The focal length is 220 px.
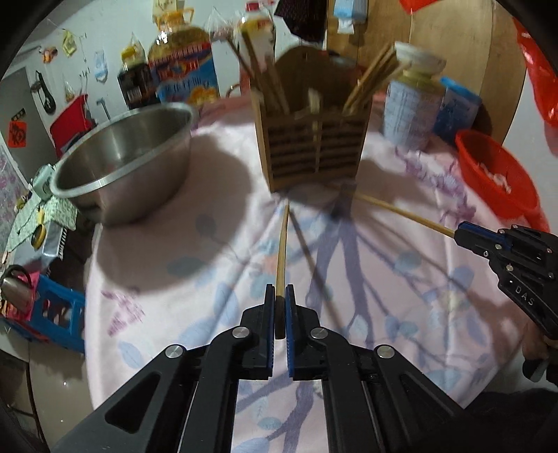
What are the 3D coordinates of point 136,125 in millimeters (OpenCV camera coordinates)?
(-295, -229, 322)

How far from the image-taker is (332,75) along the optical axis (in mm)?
226

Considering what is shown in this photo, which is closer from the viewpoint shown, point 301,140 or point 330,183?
point 301,140

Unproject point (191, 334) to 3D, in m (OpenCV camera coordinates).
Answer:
(-0.092, 0.100, 0.192)

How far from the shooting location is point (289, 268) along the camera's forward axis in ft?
0.772

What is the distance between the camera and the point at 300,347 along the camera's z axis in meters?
0.074

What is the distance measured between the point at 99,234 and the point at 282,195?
306mm

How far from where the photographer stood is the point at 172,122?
329mm

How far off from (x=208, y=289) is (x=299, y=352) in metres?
0.174

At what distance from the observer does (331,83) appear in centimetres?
23.5

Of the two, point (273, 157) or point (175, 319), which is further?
point (273, 157)

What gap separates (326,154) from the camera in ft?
0.885

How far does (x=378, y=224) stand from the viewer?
0.266m

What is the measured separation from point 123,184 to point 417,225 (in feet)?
1.273

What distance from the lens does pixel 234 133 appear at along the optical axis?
421mm

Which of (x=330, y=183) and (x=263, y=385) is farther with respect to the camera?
(x=330, y=183)

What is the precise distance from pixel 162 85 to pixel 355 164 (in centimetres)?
48.0

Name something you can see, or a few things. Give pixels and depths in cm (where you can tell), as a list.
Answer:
- floral-clothed worktop [195, 265]: 24.0 cm
- steel bowl [129, 164]
- slatted wooden utensil holder [312, 150]: 26.0 cm
